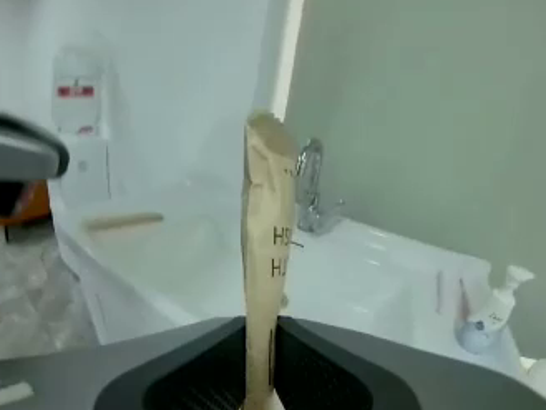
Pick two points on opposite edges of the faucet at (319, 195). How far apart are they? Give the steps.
Actual size ~ 22.8 cm
Edge pixels: (319, 140), (319, 233)
Size in the image = 233 - 140 = 93 px
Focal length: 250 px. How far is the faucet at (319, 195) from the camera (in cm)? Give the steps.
Depth = focal length * actual size / size in the image = 250 * 22.8 / 93 = 61.3 cm
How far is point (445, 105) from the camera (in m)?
0.60
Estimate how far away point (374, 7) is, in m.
0.62
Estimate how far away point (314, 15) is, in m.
0.72
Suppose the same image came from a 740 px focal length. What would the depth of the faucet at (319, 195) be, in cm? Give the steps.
Depth = focal length * actual size / size in the image = 740 * 22.8 / 93 = 181.4 cm
